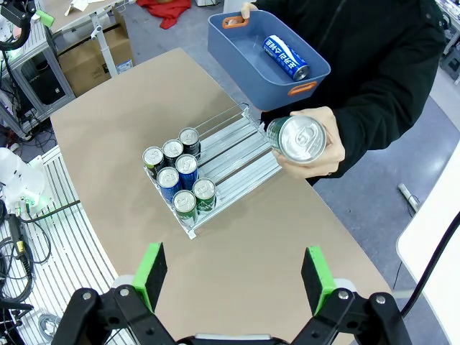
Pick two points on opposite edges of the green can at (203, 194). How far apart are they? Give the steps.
True span ~ 4.1 cm
Edge pixels: (196, 197), (214, 192)
Span in the image = sqrt((214 - 196)**2 + (197 - 192)**2) = 19 px
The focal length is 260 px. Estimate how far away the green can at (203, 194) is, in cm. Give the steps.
Distance from the camera = focal length * true span / span in the image = 260 * 4.1 / 19 = 56.1 cm
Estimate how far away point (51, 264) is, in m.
0.715
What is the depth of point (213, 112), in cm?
83.4
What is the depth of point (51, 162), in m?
0.867
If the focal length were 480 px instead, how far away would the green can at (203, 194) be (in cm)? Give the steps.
Distance from the camera = focal length * true span / span in the image = 480 * 4.1 / 19 = 103.6 cm
